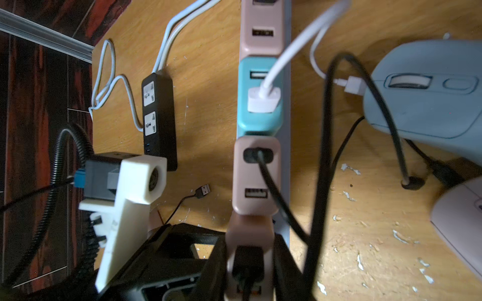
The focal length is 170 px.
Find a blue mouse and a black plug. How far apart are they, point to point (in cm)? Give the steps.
Blue mouse: pixel (428, 88), depth ≈ 10.2 cm
Black plug: pixel (247, 258), depth ≈ 6.9 cm
Offset across the image ≈ 13.4 cm
Depth offset = 10.2 − 6.9 = 3.3 cm
Distance = √(offset across the image² + depth offset²) = √(13.4² + 3.3²) = 13.8 cm
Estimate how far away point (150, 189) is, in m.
0.119
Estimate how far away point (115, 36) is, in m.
0.443
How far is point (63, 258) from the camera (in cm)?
50.1
